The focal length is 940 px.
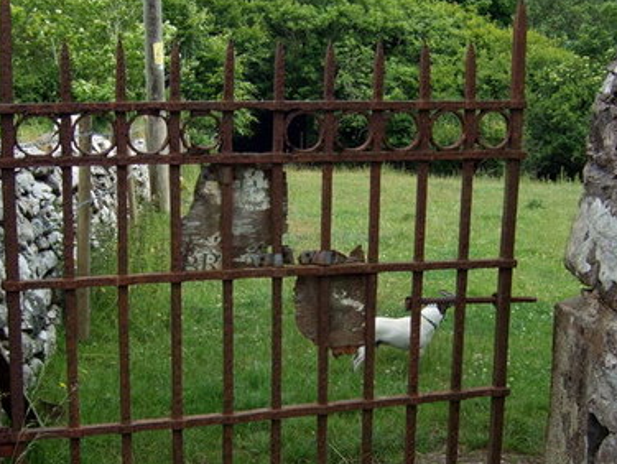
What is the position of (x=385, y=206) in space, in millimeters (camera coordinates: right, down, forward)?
(1176, -385, 14348)

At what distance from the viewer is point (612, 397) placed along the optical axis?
9.99 ft

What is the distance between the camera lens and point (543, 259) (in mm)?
10869

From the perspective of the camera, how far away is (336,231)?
11.7 meters

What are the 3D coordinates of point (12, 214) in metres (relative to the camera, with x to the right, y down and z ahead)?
(-1.01, -0.06, 3.20)

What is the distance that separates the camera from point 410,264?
361 centimetres

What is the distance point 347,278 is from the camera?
3.67 meters

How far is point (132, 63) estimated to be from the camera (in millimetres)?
12279

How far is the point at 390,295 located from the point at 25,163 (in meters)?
5.63

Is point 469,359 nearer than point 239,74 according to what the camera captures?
Yes

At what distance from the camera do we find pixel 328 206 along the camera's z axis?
11.3 feet

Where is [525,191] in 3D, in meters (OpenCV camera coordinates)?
(4.14, -0.76, 18.00)

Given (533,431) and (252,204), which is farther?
(533,431)

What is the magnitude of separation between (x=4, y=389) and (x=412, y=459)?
2160 mm

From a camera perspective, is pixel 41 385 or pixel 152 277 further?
pixel 41 385

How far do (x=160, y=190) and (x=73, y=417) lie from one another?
30.0 feet

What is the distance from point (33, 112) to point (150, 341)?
3.92 meters

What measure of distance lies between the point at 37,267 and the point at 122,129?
4.08m

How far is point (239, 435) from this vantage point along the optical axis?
215 inches

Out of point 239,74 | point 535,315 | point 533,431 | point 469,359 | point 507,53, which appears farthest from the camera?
point 507,53

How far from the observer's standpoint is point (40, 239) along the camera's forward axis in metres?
7.47

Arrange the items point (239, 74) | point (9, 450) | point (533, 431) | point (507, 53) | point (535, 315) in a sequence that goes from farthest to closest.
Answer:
point (507, 53) > point (239, 74) > point (535, 315) > point (533, 431) > point (9, 450)

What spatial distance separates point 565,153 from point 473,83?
2468 cm
